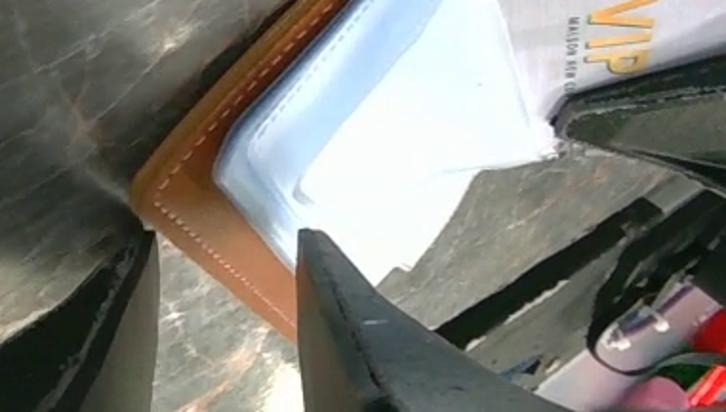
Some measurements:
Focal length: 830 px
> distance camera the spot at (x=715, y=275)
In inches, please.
18.6 in
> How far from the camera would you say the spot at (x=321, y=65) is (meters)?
0.138 m
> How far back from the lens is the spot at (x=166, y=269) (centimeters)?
15.8 cm
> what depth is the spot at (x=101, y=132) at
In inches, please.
4.8 in
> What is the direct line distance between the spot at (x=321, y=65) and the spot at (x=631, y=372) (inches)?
18.3 in
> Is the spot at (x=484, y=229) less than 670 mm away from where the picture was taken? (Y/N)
Y
